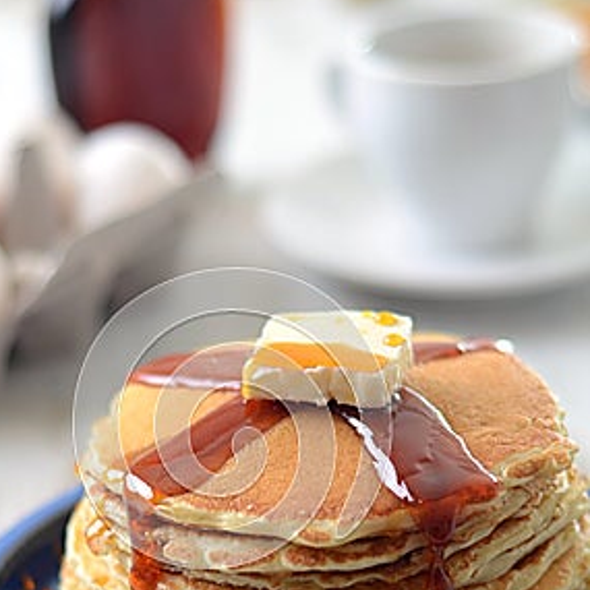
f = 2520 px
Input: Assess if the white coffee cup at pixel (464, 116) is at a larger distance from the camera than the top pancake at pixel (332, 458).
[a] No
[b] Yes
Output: b
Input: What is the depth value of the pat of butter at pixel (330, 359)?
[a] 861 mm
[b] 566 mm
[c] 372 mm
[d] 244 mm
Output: b
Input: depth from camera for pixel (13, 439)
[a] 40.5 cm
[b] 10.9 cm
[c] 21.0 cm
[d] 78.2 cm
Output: d
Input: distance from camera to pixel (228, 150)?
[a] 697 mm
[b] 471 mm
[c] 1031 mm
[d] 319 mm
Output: c
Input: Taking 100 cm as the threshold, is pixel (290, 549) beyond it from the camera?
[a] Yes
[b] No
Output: b
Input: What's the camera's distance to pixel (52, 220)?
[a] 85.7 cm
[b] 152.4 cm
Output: a
